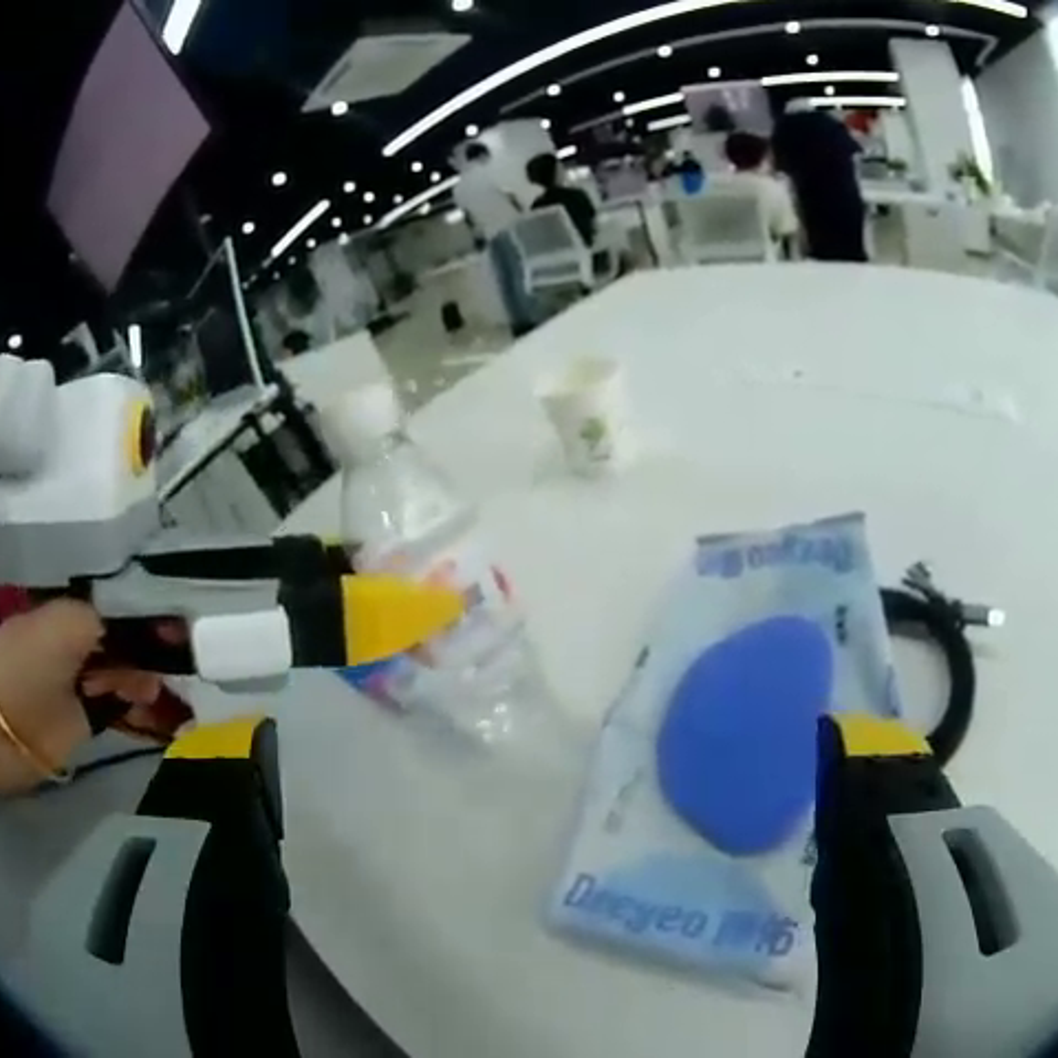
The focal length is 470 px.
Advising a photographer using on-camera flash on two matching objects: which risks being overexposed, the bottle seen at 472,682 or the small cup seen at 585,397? the bottle
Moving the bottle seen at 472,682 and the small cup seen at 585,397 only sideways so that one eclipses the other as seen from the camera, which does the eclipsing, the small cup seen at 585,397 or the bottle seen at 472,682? the bottle
